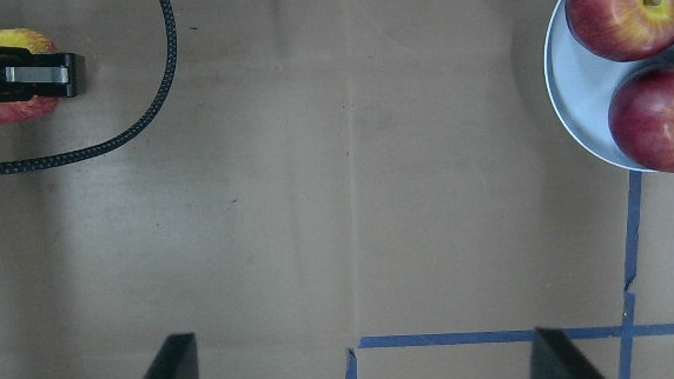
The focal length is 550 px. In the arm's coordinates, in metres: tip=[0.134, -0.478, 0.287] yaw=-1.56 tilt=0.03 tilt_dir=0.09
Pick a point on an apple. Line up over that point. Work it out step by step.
Apple: at (630, 0)
Going straight down, the gripper lands at: (337, 188)
Gap right in the image ≈ 0.191 m
Gap up in the image ≈ 0.132 m
Image right, in the arm's axes = (cos(yaw), sin(yaw)) = (cos(-1.56), sin(-1.56)) = (0.011, -1.000)
Image up, in the arm's axes = (-sin(yaw), cos(yaw)) = (1.000, 0.011)
Move = gap right × image right + gap up × image up = 0.191 × (0.011, -1.000) + 0.132 × (1.000, 0.011) = (0.134, -0.190) m
Target = tip + move = (0.134, -0.478) + (0.134, -0.190) = (0.268, -0.668) m
Length of the move = √(0.134² + (-0.190)²) = 0.232 m
Already lined up (within 0.02 m)? 0.232 ≥ 0.02, so no
